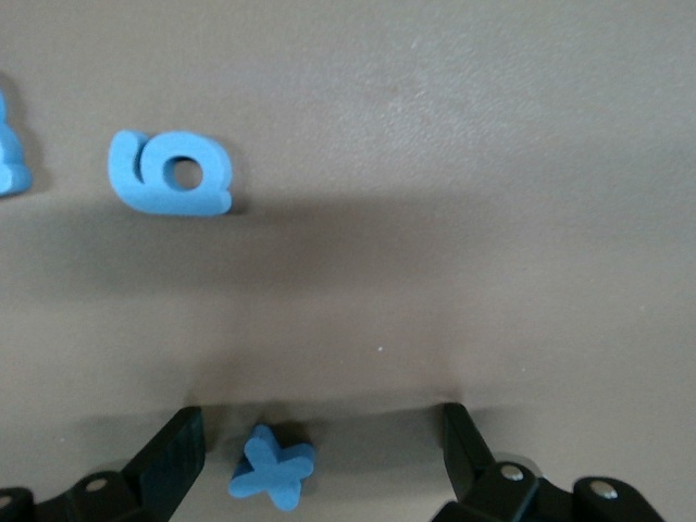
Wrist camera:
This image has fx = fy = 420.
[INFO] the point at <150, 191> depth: 118 mm
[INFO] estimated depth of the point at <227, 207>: 121 mm
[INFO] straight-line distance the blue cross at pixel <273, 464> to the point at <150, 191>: 93 mm
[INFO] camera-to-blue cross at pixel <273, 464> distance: 136 mm
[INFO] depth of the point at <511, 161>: 125 mm
